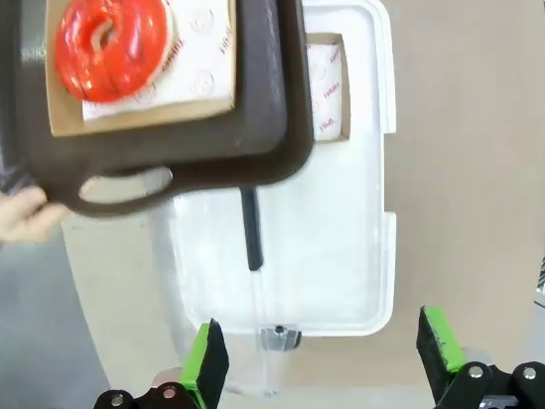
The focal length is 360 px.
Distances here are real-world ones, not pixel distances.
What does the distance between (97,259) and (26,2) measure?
447 millimetres

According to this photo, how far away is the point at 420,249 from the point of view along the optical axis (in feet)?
1.513

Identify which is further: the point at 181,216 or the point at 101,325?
the point at 101,325

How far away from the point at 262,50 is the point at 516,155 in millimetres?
395

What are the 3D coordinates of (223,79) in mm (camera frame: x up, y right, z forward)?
(74, -29, 203)

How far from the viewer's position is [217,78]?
0.204m

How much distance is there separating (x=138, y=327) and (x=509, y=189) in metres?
0.642

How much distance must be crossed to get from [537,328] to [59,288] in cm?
222.9

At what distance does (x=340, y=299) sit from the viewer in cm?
48.5

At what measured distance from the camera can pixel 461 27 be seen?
381mm

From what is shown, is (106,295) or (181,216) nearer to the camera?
(181,216)

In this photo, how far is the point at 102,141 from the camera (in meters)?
0.244

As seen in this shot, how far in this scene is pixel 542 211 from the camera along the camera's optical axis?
0.417 metres

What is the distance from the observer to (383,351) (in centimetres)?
50.9

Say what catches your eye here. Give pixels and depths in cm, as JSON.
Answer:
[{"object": "red donut", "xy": [111, 39], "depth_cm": 20.2}]

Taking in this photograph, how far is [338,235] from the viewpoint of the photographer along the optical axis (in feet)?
1.521

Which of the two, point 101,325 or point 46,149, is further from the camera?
point 101,325

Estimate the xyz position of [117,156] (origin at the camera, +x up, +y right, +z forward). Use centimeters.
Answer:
(3.5, -11.2, 24.3)
